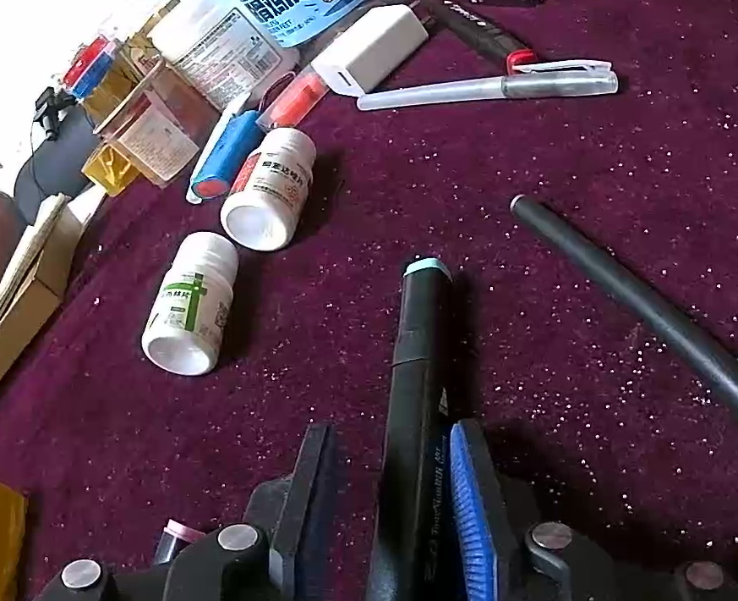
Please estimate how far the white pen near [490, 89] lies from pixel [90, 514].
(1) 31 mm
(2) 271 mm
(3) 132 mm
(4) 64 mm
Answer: 2
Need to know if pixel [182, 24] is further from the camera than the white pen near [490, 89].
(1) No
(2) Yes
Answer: 2
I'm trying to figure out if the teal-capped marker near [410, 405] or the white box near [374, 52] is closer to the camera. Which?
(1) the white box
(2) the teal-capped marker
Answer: 2
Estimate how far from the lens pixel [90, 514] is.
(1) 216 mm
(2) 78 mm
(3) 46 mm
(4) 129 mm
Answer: 1
